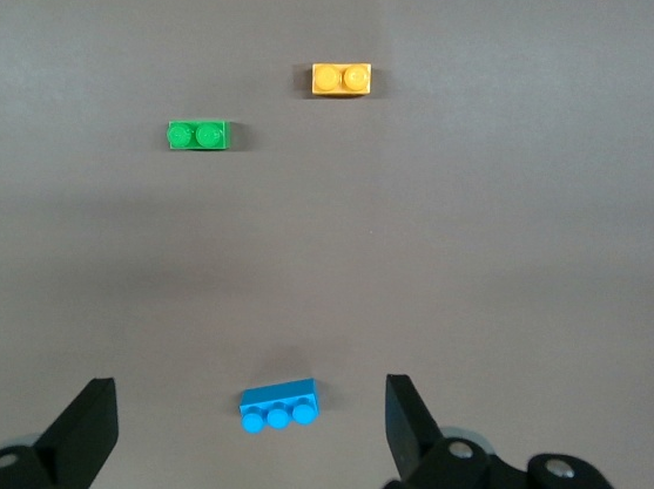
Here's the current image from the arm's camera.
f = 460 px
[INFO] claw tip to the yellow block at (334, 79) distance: 386 millimetres.
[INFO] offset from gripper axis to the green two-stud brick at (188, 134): 91 millimetres to the left; 118 millimetres up.
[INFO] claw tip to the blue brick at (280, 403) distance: 426 millimetres.
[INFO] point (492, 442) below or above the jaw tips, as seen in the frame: Below.
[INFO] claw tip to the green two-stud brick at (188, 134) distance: 369 millimetres.
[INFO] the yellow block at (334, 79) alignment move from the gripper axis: 65 millimetres to the right; 176 millimetres up.
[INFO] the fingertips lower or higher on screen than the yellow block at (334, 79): Lower.
